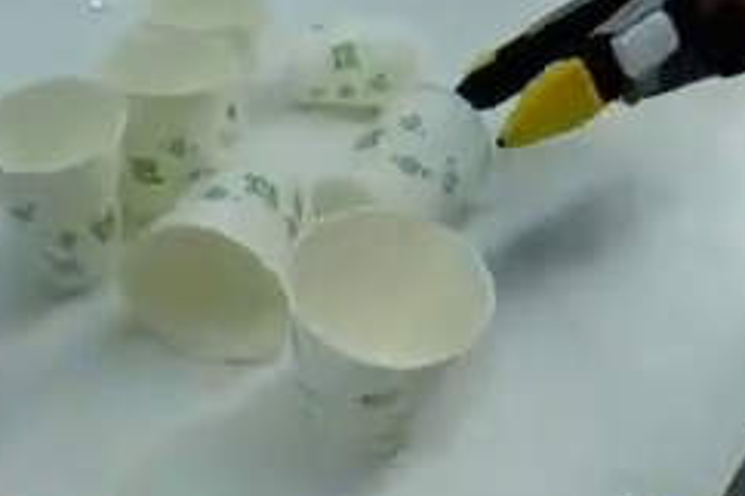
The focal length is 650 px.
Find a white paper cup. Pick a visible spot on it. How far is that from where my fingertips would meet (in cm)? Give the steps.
Where the fingertips would meet: at (351, 468), depth ~ 12.4 cm
White paper cup: at (392, 291), depth ~ 22.5 cm
Forward = object depth - fingertip depth = 22.5 - 12.4 = 10.1 cm
Right of the fingertips ~ 1.2 cm
Down from the fingertips ~ -2.5 cm
Total distance = sqrt(forward**2 + right**2 + down**2) = sqrt(10.1**2 + 1.2**2 + (-2.5)**2) = 10.5 cm
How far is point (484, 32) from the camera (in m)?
0.597
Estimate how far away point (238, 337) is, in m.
0.279
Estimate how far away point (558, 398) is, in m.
0.296
